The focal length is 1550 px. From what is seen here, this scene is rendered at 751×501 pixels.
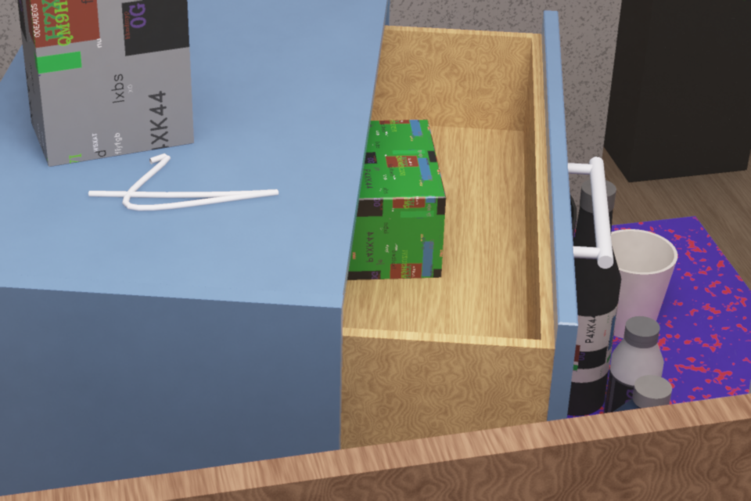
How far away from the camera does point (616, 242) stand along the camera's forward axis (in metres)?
1.545

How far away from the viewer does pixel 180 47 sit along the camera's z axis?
3.317 ft

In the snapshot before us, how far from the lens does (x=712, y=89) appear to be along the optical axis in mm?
3466

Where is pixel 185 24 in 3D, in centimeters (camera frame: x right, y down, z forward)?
(-12.3, -14.6, 100.4)

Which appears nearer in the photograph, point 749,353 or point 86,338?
point 86,338

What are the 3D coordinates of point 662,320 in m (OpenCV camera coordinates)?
(0.290, 0.071, 1.567)

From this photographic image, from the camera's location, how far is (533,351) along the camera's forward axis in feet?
3.072

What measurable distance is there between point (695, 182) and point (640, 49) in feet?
1.202

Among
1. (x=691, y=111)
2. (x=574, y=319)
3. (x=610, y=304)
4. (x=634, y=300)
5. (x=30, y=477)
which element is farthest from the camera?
(x=691, y=111)

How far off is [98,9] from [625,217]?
257.1 centimetres

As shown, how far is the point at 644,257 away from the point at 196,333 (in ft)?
2.422

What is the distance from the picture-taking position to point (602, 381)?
1430 mm

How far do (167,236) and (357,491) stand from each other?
0.752ft

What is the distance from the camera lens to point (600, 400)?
1.443 meters

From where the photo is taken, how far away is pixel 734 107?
11.509 feet

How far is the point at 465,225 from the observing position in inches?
47.56

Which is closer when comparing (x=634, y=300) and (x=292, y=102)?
(x=292, y=102)
